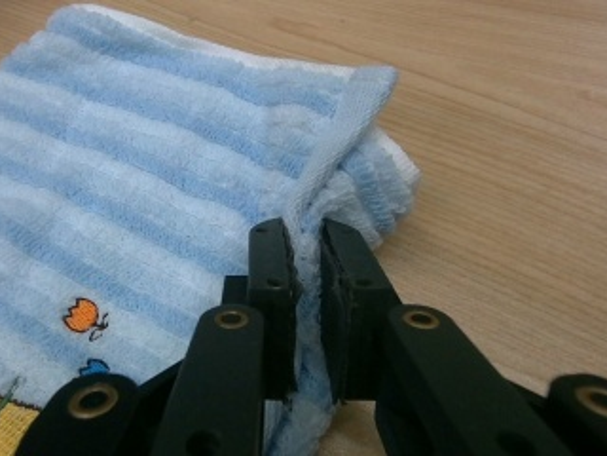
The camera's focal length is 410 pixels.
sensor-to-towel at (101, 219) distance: 0.091 meters
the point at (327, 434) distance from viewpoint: 0.082 meters
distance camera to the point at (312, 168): 0.093 meters
